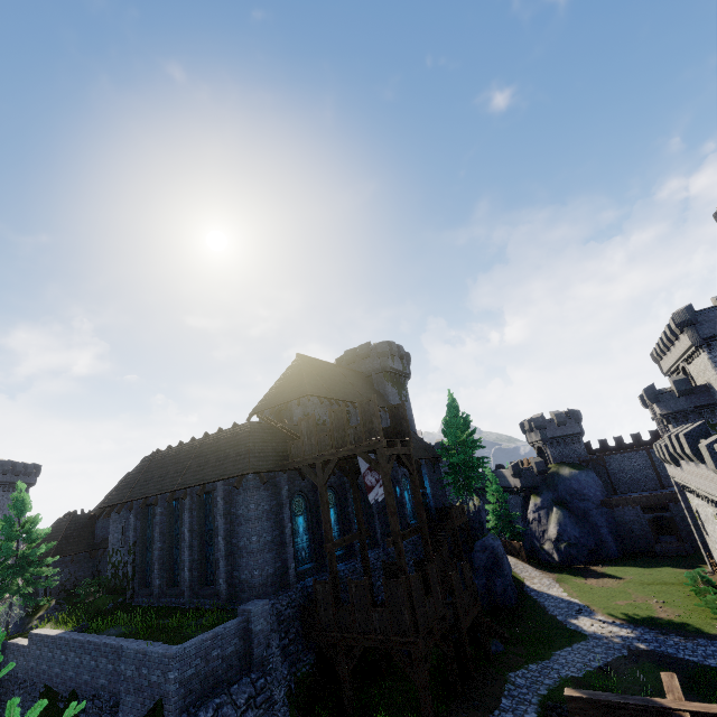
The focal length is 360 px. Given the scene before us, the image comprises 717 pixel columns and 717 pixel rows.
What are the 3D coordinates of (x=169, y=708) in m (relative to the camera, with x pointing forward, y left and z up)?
(12.27, 6.46, -11.99)

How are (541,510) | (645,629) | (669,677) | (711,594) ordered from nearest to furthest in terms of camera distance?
(669,677) → (645,629) → (711,594) → (541,510)

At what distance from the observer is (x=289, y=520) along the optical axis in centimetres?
1955

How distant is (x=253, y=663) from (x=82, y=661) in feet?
26.4

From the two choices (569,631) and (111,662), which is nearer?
(111,662)

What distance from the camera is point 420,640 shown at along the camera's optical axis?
1450cm

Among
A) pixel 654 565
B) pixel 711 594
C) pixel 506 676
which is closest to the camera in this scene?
pixel 506 676

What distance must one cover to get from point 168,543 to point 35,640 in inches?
285

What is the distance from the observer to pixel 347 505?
24.2 meters

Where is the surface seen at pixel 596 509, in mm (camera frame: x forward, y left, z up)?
(43281, -28741, -18192)

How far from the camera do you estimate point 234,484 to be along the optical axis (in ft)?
60.3

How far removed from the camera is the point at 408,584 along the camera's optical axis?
1530cm

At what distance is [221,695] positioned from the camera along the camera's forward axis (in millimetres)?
13367

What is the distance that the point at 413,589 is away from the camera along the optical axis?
15.4 m

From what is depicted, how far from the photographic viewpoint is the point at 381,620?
15.5 m

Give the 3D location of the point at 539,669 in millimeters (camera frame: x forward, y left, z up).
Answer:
(19750, -9968, -17127)

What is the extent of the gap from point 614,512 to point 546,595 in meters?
16.4

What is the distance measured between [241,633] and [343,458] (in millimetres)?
8681

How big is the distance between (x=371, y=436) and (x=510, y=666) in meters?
15.3

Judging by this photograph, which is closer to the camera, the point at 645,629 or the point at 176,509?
the point at 176,509

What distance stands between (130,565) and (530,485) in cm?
4742

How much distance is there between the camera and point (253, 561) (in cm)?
1759

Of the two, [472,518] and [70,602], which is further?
[472,518]
